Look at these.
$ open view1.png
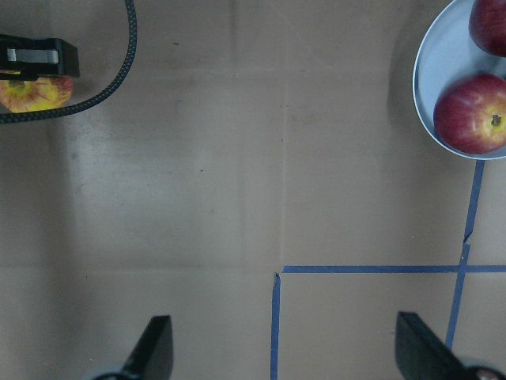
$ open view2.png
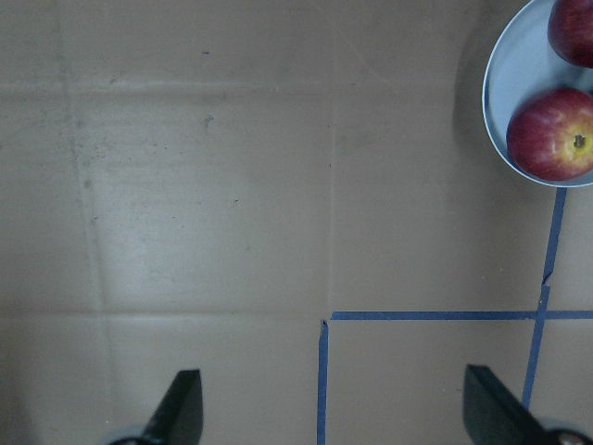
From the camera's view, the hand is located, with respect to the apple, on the left.
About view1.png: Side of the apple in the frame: right.
